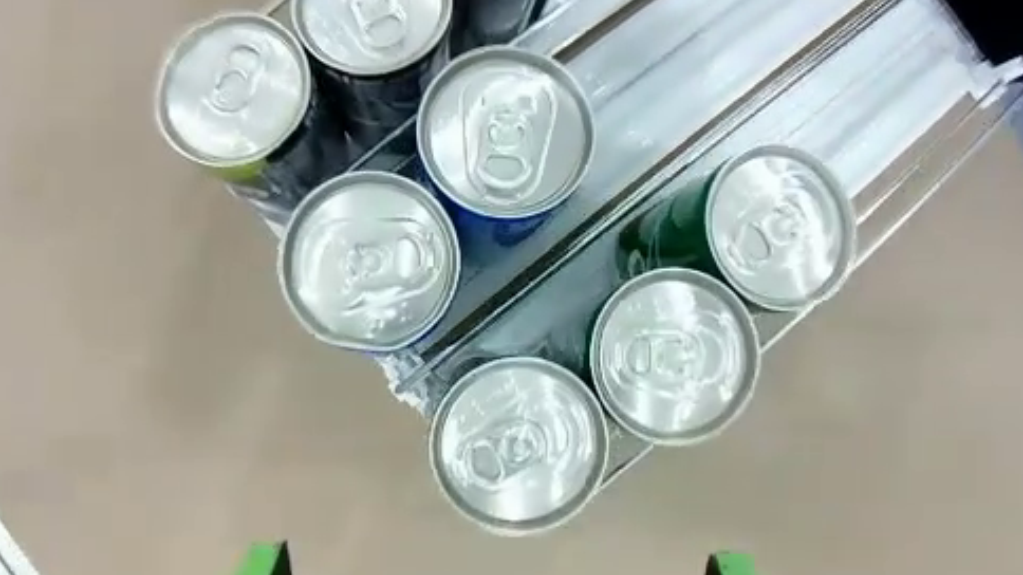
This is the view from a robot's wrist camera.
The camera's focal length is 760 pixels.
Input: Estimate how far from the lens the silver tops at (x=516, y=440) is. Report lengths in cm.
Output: 21.6
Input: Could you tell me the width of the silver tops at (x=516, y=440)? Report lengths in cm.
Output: 5.1
